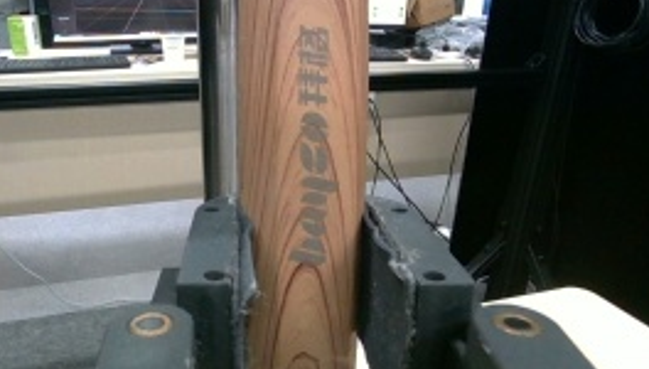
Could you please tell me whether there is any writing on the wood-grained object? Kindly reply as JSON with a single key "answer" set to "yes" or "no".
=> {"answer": "yes"}
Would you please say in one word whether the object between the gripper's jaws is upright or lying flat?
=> Upright
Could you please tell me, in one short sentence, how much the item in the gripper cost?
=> I'm sorry, but I can't tell its price from the photo.
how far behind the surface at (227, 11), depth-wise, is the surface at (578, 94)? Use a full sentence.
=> Seen from the camera, the surface at (578, 94) lies further off than the surface at (227, 11) by about 1.265 m.
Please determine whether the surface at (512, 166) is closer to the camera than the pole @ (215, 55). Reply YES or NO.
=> NO
